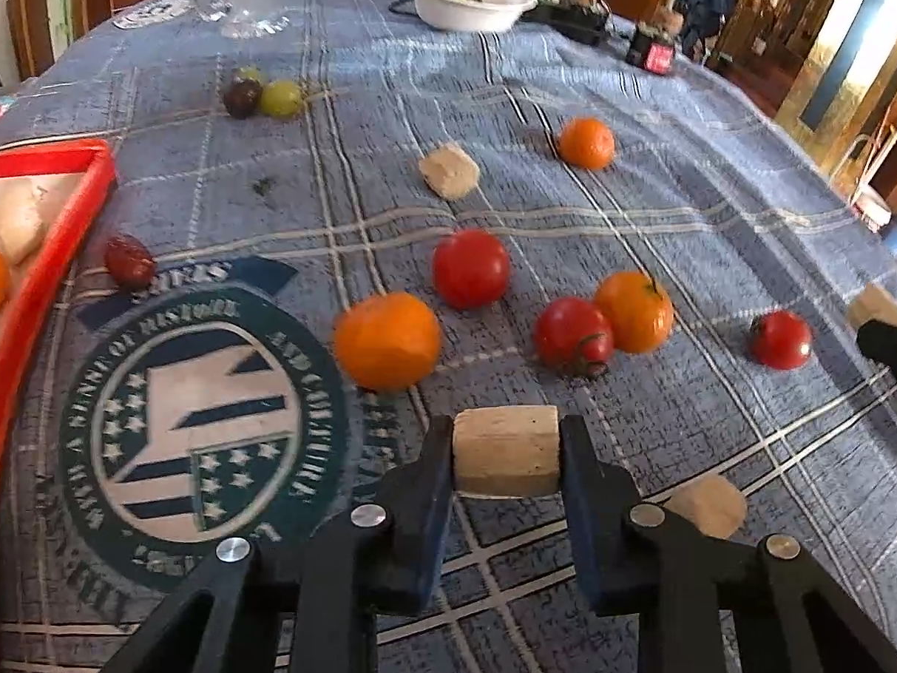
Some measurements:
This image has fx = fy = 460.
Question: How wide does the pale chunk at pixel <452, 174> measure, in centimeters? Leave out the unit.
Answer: 2.6

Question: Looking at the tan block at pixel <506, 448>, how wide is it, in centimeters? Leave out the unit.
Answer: 2.6

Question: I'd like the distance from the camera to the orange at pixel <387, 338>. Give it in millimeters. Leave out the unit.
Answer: 139

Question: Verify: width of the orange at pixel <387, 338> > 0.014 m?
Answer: yes

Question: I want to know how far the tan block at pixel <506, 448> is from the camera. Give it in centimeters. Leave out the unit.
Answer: 10.7

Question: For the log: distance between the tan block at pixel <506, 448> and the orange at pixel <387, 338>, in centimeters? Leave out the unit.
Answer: 5.5

